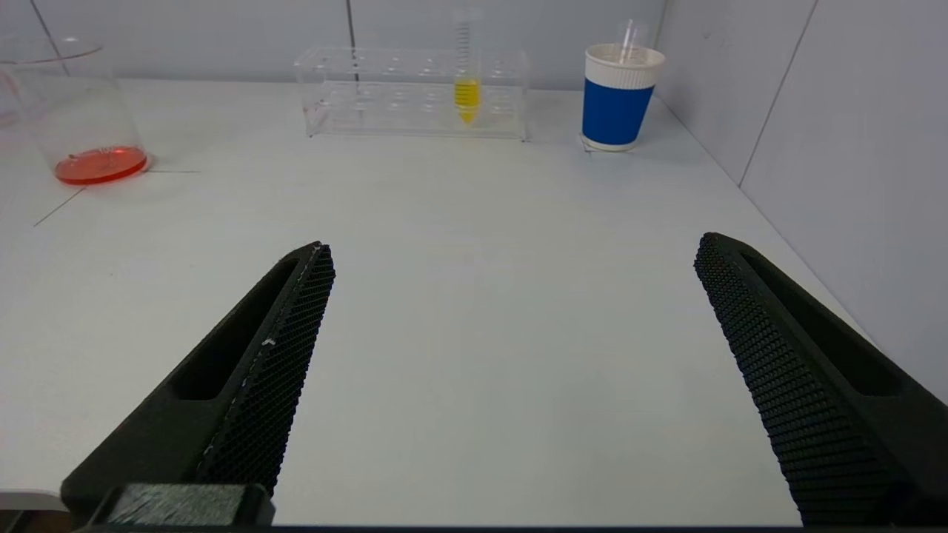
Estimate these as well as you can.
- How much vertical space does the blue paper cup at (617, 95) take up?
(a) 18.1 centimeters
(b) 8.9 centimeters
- b
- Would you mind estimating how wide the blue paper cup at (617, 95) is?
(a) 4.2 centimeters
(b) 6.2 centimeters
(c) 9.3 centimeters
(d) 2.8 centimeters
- b
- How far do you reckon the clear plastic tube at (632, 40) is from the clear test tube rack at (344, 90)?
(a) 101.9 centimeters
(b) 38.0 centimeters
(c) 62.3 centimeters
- b
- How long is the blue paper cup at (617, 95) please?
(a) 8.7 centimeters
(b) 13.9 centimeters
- a
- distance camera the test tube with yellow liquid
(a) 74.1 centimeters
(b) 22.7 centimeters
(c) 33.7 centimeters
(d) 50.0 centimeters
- d
